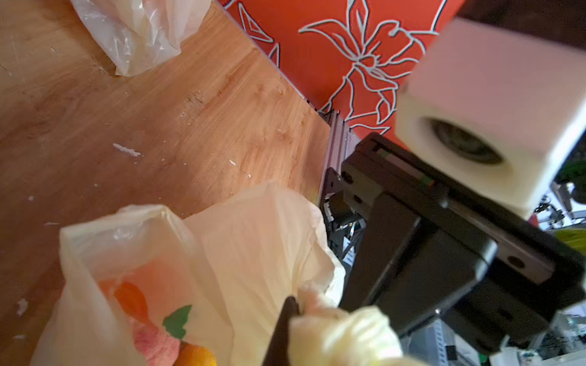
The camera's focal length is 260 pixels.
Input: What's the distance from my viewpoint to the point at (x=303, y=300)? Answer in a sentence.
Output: From where the picture was taken, the point at (x=303, y=300) is about 9.4 centimetres away.
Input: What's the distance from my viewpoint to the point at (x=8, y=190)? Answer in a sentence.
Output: From where the picture was taken, the point at (x=8, y=190) is about 23.3 centimetres away.
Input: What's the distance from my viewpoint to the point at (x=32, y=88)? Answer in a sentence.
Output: From where the picture was taken, the point at (x=32, y=88) is about 26.6 centimetres away.
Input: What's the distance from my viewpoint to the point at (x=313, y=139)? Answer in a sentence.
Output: From where the picture was taken, the point at (x=313, y=139) is about 59.5 centimetres away.
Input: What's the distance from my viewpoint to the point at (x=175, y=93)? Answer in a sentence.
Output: From where the picture was taken, the point at (x=175, y=93) is about 38.0 centimetres away.
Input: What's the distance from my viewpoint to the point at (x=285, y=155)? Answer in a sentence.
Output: From where the picture was taken, the point at (x=285, y=155) is about 50.4 centimetres away.
